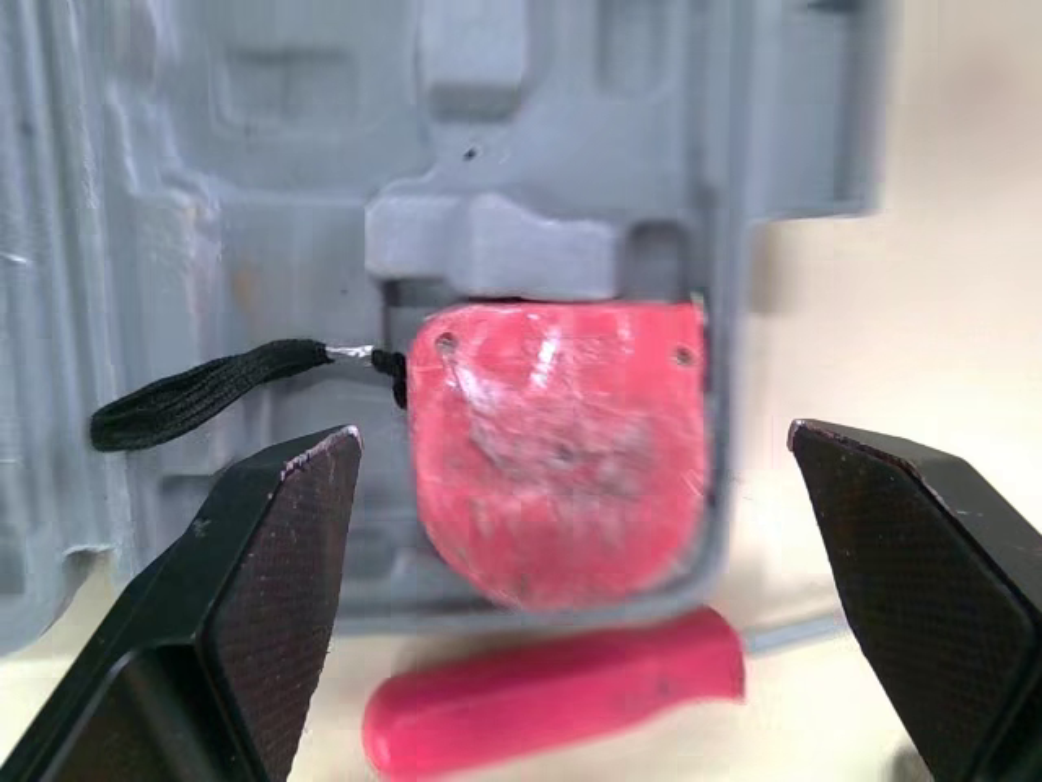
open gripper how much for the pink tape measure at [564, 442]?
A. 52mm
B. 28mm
A.

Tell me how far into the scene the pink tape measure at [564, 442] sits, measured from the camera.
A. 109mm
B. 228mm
A.

